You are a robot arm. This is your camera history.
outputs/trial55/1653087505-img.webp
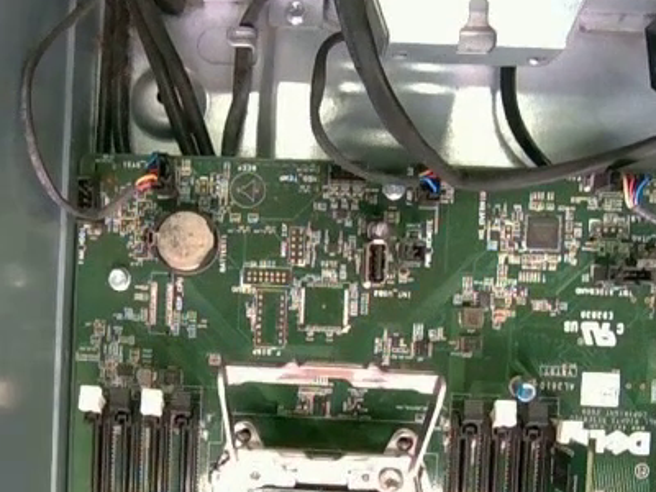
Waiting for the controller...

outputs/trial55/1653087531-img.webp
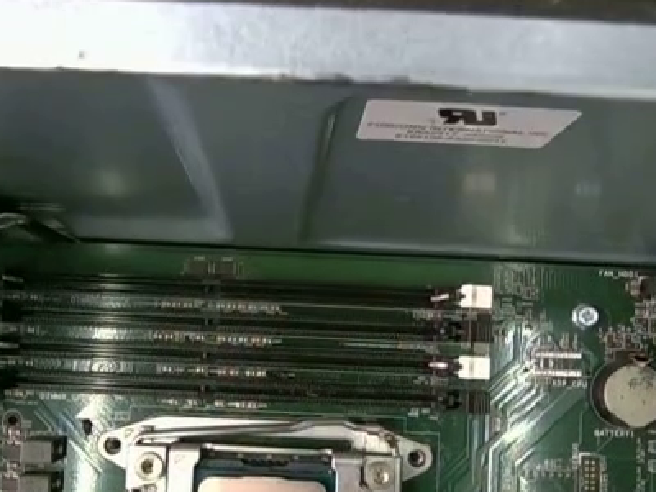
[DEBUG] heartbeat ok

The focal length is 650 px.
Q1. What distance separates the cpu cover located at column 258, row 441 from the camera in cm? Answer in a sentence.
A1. The z-distance from the camera to the cpu cover located at column 258, row 441 is 19.3 cm.

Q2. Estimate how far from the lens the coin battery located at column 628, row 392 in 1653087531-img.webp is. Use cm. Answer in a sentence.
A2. The coin battery located at column 628, row 392 in 1653087531-img.webp appears at a camera distance of 20.0 cm.

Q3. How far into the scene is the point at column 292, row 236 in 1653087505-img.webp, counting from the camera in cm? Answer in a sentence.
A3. The depth of the point at column 292, row 236 in 1653087505-img.webp is 22.7 cm.

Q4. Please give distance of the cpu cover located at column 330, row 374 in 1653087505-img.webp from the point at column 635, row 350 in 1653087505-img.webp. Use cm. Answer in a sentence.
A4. Taking depth into account, the cpu cover located at column 330, row 374 in 1653087505-img.webp and the point at column 635, row 350 in 1653087505-img.webp are 10.5 cm apart.

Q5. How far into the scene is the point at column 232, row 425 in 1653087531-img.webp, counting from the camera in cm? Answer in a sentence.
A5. The point at column 232, row 425 in 1653087531-img.webp sits 19.3 cm from the camera.

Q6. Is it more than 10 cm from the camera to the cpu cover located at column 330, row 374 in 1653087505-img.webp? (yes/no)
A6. Yes.

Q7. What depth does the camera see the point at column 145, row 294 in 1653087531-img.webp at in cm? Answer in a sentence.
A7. The range from the camera to the point at column 145, row 294 in 1653087531-img.webp is 19.8 cm.

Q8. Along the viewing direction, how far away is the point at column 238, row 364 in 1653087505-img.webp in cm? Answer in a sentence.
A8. Relative to the camera, the point at column 238, row 364 in 1653087505-img.webp sits at a depth of 22.2 cm.

